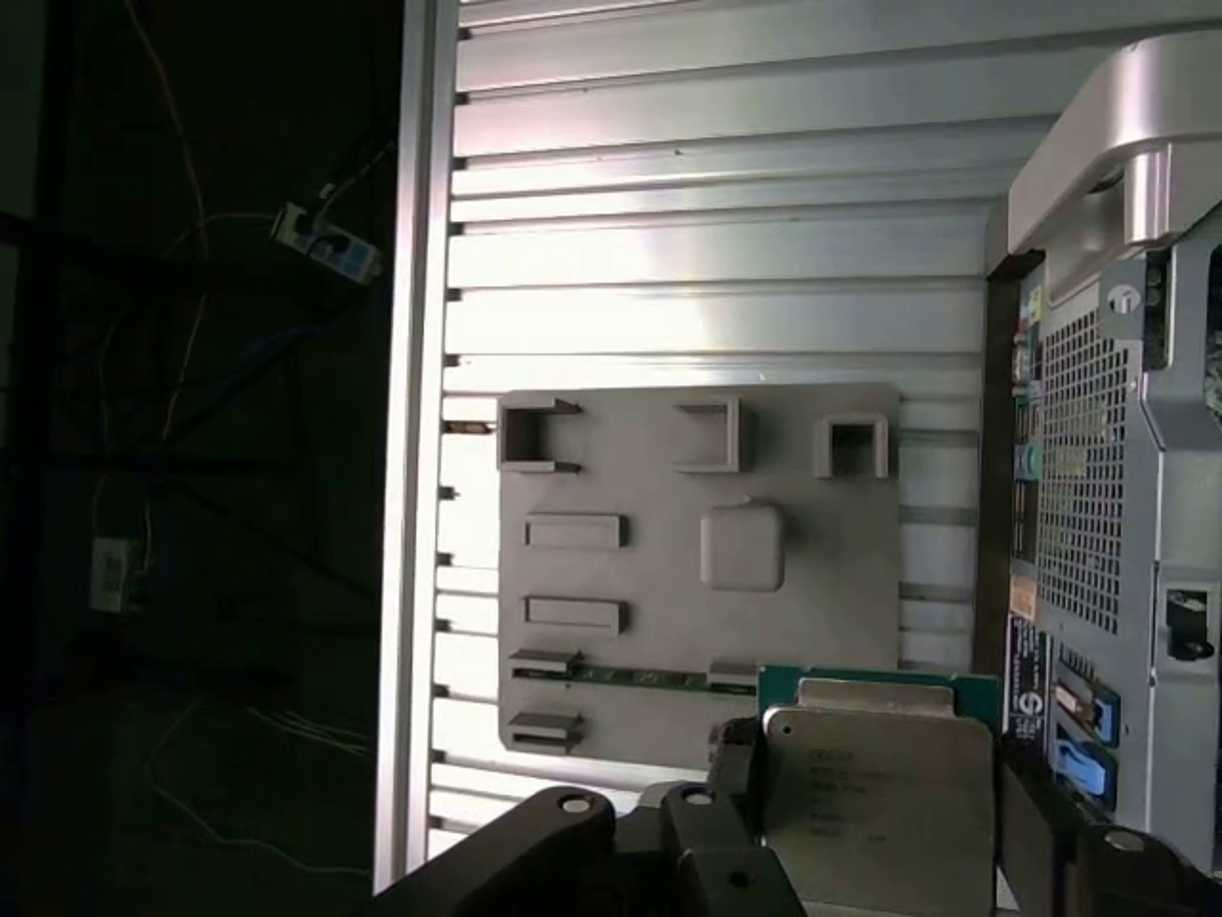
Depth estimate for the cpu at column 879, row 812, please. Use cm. 12.6 cm
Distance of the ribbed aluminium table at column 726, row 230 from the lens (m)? 0.407 m
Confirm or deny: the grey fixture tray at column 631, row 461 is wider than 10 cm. yes
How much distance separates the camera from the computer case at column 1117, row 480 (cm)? 23.9 cm
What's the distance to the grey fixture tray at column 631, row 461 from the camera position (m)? 0.411 m
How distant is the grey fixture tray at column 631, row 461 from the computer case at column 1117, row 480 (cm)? 22.9 cm
